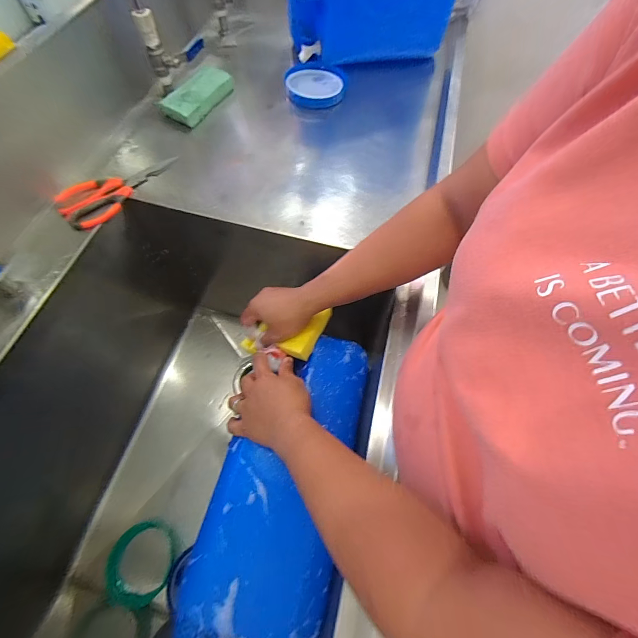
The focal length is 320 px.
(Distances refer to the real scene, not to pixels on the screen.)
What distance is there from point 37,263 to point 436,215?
1.836 ft

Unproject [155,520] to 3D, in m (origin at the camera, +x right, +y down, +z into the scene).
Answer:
(-0.326, 0.403, 0.630)

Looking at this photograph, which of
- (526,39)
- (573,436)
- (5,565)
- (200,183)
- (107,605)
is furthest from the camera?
(526,39)

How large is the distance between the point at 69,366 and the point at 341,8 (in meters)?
1.017

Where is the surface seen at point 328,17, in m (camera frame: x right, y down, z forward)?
(0.018, -0.575, 0.602)

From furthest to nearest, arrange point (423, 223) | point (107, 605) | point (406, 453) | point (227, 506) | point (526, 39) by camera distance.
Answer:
point (526, 39) > point (107, 605) > point (227, 506) > point (423, 223) > point (406, 453)

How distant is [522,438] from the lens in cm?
14.1

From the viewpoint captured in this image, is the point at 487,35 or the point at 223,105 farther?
the point at 487,35

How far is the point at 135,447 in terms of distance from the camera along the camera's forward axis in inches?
27.84

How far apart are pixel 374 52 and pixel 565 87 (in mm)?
626

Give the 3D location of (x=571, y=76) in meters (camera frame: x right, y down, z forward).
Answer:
(0.161, -0.155, 0.202)

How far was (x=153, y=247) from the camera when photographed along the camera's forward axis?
1.998 ft

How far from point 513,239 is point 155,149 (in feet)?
1.952

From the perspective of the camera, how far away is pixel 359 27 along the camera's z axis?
627 mm

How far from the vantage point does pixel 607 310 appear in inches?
4.80

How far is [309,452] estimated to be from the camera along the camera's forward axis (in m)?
0.295

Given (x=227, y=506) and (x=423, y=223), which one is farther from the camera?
(x=227, y=506)

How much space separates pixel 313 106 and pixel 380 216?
0.969 feet

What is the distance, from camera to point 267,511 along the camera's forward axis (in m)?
0.368

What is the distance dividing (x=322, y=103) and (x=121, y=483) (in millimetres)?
885

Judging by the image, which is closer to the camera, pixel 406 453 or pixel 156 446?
pixel 406 453

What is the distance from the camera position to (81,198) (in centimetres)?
49.9

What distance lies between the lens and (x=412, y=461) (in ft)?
0.914
